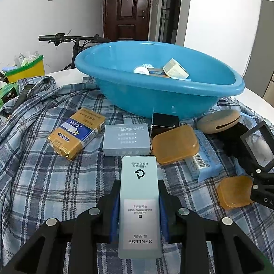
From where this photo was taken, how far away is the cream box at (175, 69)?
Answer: I'd estimate 13.2 inches.
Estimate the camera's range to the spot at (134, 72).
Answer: I'd say 12.5 inches.
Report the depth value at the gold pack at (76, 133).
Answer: 7.8 inches.
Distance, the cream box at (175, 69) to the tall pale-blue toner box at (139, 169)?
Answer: Somewhere around 12.5 inches.
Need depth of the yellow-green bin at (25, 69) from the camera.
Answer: About 12.0 inches.
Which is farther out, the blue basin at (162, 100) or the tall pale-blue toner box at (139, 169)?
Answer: Probably the blue basin.
